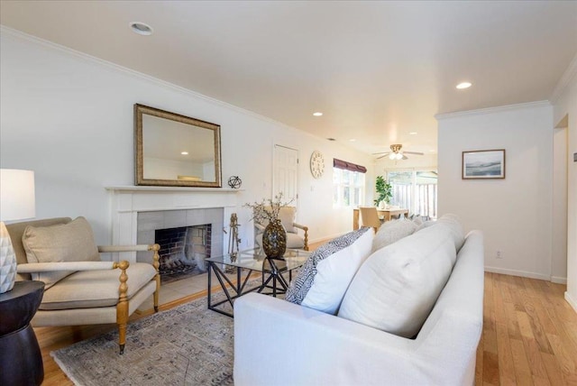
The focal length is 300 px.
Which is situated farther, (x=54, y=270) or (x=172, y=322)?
(x=172, y=322)

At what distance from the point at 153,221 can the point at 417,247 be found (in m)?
2.85

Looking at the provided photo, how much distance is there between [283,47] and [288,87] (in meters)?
0.89

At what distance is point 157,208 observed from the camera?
3230 millimetres

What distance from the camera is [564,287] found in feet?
11.4

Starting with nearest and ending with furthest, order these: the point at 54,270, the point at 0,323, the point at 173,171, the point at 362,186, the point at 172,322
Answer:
1. the point at 0,323
2. the point at 54,270
3. the point at 172,322
4. the point at 173,171
5. the point at 362,186

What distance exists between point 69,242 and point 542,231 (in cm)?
511

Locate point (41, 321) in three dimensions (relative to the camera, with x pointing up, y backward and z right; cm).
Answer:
(-80, -184, -153)

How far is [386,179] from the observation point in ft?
30.2

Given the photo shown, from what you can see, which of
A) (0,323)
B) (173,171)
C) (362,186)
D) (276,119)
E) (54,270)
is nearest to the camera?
(0,323)

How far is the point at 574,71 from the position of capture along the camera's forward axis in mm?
2723

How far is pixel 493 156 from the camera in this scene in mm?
4070

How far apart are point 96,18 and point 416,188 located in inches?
337

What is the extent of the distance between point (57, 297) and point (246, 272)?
2197mm

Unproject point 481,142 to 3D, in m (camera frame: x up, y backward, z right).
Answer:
(0.72, -4.16, 2.72)

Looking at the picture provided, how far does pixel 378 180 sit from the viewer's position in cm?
895

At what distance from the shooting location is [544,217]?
3.79m

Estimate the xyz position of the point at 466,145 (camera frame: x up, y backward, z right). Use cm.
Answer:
(68, -426, 256)

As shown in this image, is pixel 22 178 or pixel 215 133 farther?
pixel 215 133

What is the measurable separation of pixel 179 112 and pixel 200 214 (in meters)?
1.25

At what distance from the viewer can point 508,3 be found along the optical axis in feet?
6.08

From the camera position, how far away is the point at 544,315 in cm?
267

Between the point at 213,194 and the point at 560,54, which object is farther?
the point at 213,194
